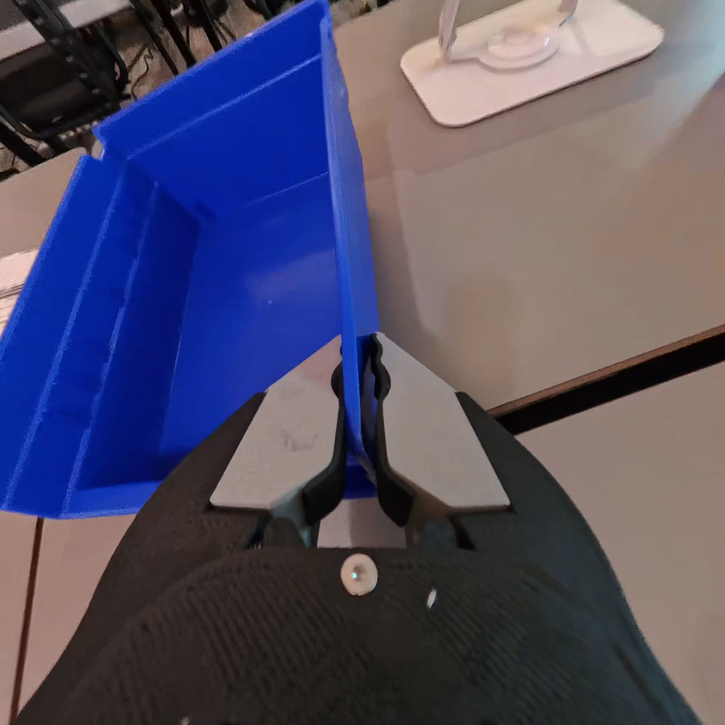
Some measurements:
The point at [247, 419] is at a depth of 8.5 cm.
From the viewpoint of this photo, the point at [628, 421] is 18.3 cm away.
Measured in 3D, the distance from the point at [628, 421] to the grey table near [529, 255] is 13.5 cm.
Looking through the camera, the grey table near [529, 255] is about 23.9 cm away.
From where the picture was taken, the point at [462, 358] is about 21.9 cm away.
From the look of it, the point at [244, 216] is 30.4 cm from the camera.
